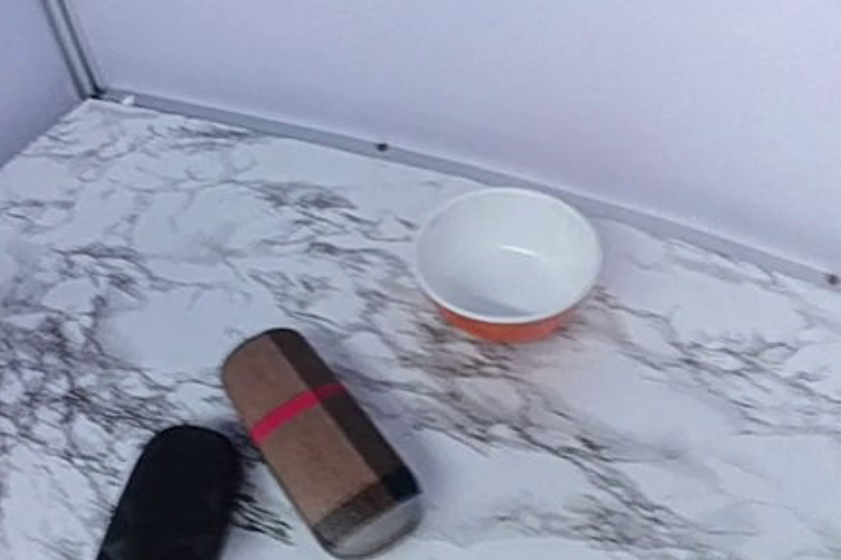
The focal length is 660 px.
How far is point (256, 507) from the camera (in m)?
0.36
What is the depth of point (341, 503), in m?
0.32
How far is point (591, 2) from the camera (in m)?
0.42
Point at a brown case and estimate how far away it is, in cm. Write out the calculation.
Position in the image: (353, 489)
Opposite edges: (275, 472), (362, 412)
Span in the image = sqrt((362 - 275)^2 + (472 - 412)^2) = 106 px
True span ≈ 5.7 cm
Distance from the camera = focal length * true span / span in the image = 660 * 5.7 / 106 = 35.5 cm
